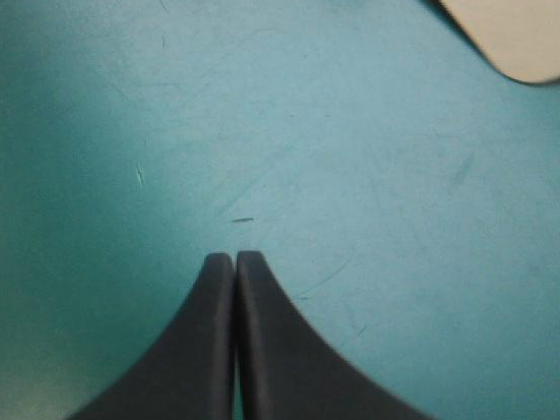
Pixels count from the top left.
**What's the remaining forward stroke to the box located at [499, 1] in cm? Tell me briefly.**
Roughly 15.6 cm ahead of the tips.

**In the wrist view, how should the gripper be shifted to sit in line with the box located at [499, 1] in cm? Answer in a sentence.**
You'd go 13.1 cm to the right and 5.6 cm up.

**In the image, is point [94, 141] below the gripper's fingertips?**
No.

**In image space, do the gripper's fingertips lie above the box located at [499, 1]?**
No.

